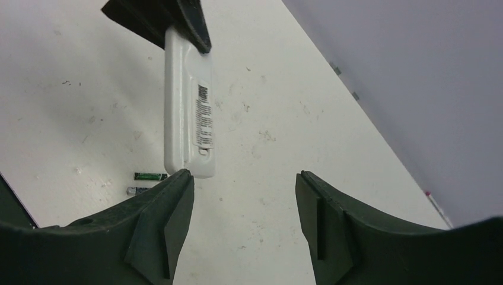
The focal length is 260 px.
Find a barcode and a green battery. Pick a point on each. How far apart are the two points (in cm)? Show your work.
Barcode: at (203, 107), depth ≈ 21.2 cm
Green battery: at (140, 175), depth ≈ 34.1 cm
Gap across the image ≈ 12.9 cm
Depth gap = 34.1 − 21.2 = 12.9 cm
Distance = √(gap across the image² + depth gap²) = √(12.9² + 12.9²) = 18.2 cm
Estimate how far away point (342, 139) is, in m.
0.612
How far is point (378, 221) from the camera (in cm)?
7.4
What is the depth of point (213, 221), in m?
0.374
